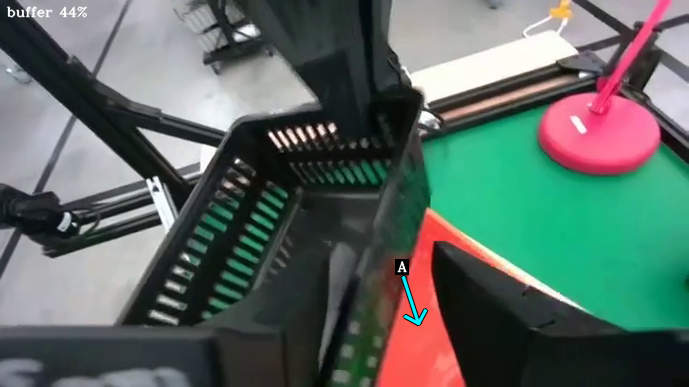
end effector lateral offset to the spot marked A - right by 4.6 centimetres
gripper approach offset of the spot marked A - 12.6 centimetres
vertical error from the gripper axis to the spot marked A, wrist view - down by 13.4 centimetres
